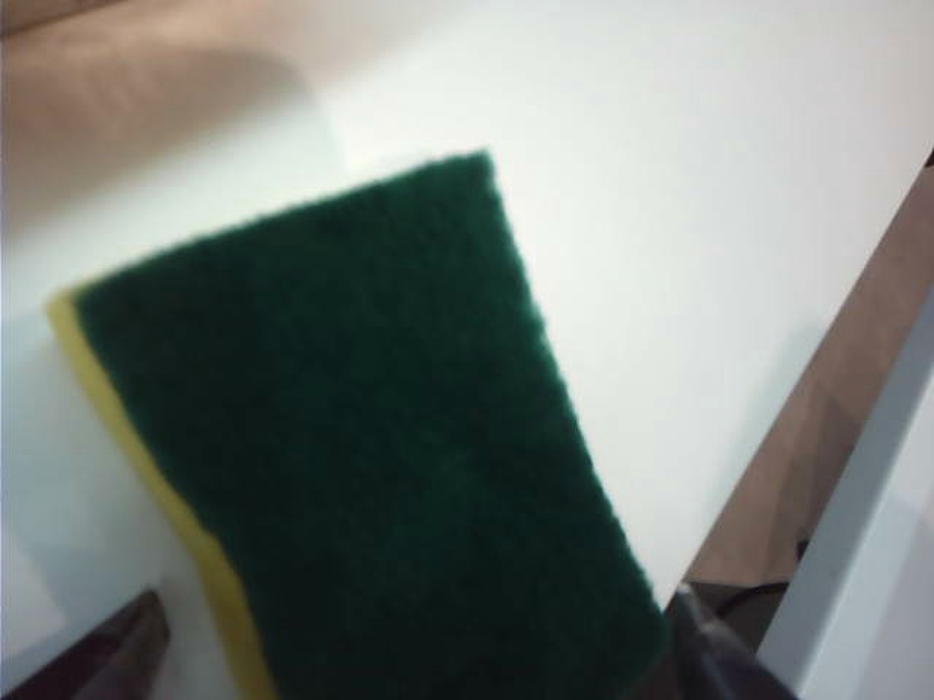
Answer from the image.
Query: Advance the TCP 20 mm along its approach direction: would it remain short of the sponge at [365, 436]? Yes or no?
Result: Yes
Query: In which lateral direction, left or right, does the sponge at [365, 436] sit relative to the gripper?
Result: left
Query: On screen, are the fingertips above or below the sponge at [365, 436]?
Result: Below
